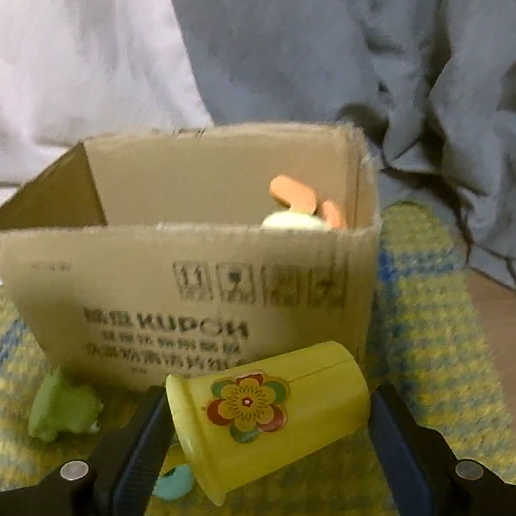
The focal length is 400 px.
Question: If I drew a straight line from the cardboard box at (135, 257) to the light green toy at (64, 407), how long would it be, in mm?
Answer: roughly 139 millimetres

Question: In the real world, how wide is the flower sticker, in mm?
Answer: roughly 20 millimetres

